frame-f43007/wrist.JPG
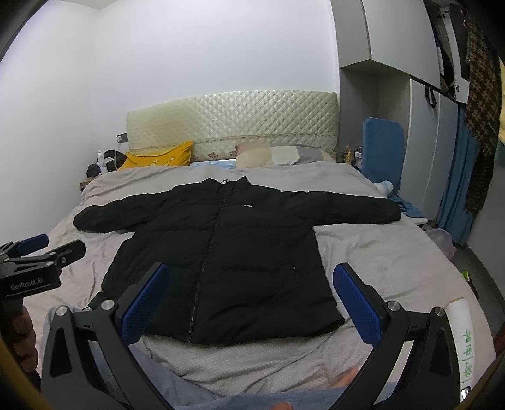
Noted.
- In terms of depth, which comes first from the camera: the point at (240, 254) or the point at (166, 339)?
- the point at (166, 339)
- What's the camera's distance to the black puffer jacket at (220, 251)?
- 440 mm
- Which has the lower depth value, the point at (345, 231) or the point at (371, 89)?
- the point at (345, 231)
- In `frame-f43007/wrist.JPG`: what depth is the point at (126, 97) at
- 1245 mm
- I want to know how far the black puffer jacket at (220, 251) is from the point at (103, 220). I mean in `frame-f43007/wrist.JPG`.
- 535 mm
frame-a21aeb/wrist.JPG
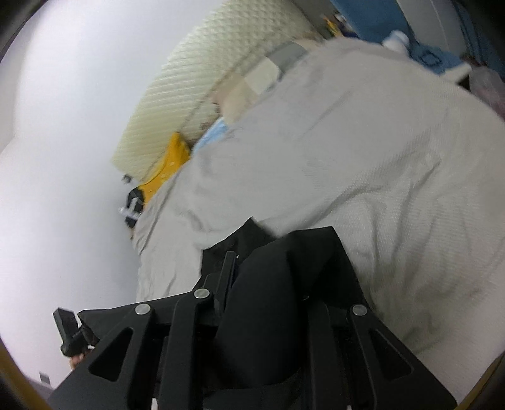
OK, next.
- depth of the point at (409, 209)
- 230 mm
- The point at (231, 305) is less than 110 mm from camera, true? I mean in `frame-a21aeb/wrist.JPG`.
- yes
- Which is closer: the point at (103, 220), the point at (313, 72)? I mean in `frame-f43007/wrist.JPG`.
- the point at (103, 220)
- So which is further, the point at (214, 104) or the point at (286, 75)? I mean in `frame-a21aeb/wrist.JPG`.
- the point at (214, 104)
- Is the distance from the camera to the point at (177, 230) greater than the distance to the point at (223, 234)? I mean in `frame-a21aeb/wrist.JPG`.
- yes
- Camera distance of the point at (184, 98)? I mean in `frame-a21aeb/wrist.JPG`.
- 1003 mm
